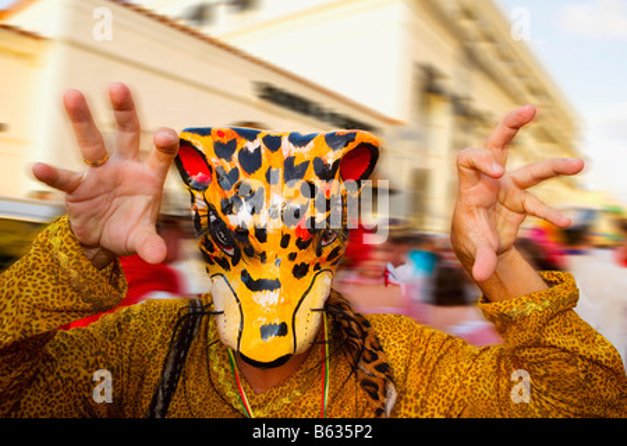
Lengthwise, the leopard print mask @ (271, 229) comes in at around 280 millimeters.
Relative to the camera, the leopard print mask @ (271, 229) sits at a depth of 724 millimeters.
